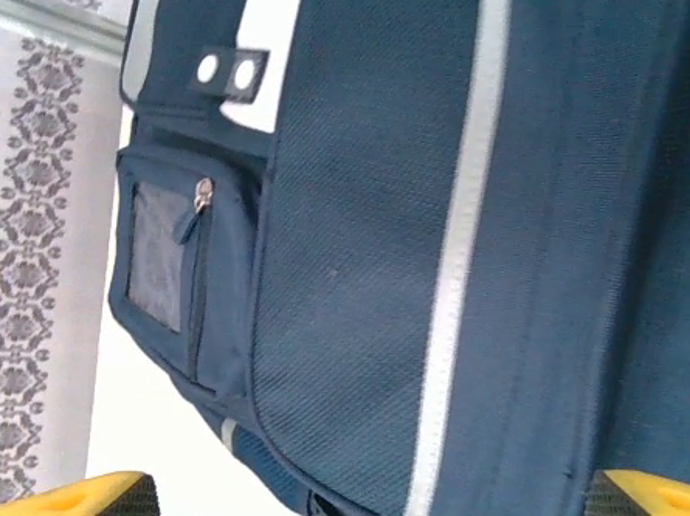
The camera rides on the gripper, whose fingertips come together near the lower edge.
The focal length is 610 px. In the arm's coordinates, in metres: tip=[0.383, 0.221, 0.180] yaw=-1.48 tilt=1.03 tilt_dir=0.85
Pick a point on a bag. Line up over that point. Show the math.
Bag: at (492, 209)
Going straight down, the gripper lands at: (660, 463)
Error right in the picture ≈ -0.033 m
Error up in the picture ≈ 0.073 m
Picture right, in the arm's axes = (cos(yaw), sin(yaw)) = (cos(-1.48), sin(-1.48)) = (0.091, -0.996)
Picture up, in the arm's axes = (-sin(yaw), cos(yaw)) = (0.996, 0.091)
Move = error right · picture right + error up · picture up = -0.033 · (0.091, -0.996) + 0.073 · (0.996, 0.091) = (0.070, 0.040) m
Target = tip + move = (0.383, 0.221) + (0.070, 0.040) = (0.453, 0.261) m
Length of the move = √(0.070² + 0.040²) = 0.081 m
Lined up before moving (within 0.02 m)? 0.081 ≥ 0.02, so no
